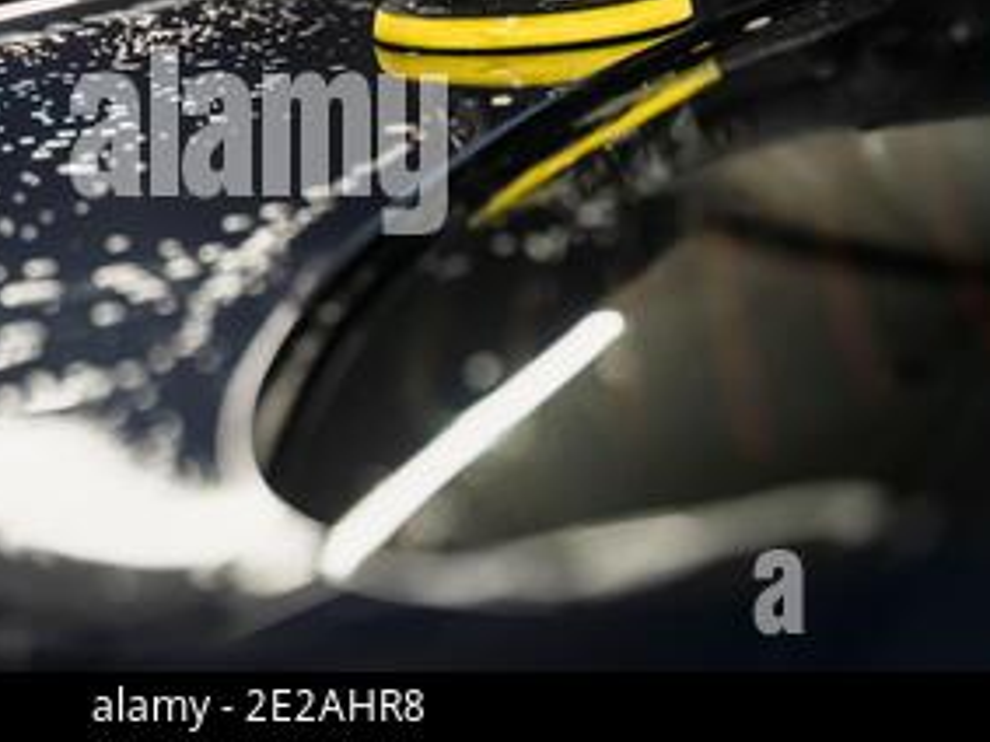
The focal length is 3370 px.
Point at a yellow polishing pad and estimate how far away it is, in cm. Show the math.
Pixel: (536, 26)
Edges: (376, 36), (694, 12)
Apparent size = √((694 - 376)² + (36 - 12)²) = 319 px
Physical size ≈ 16.0 cm
Depth = focal length × physical size / apparent size = 3370 × 16.0 / 319 = 169.0 cm
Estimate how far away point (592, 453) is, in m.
1.249
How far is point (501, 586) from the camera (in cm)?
120.0
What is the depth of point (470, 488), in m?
1.236
